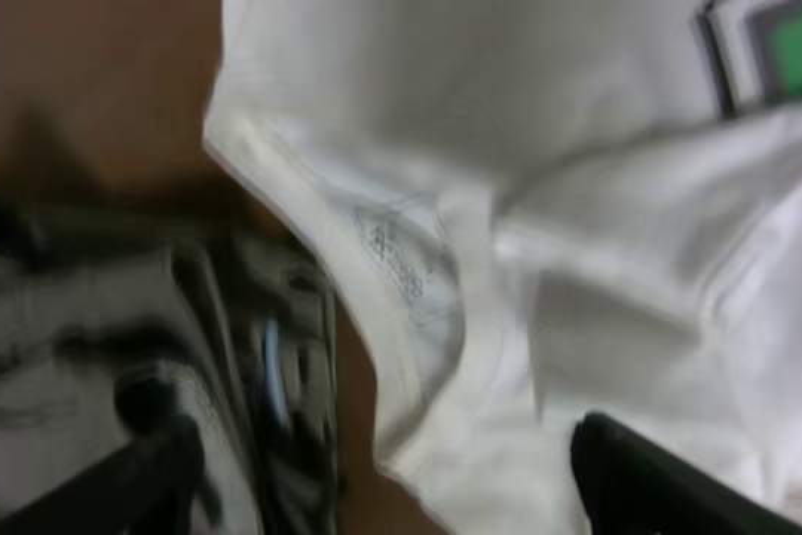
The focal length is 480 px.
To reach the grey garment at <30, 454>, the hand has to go left.
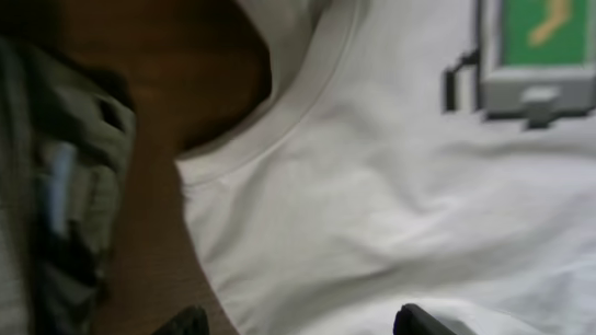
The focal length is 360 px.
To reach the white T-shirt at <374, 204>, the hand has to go right.
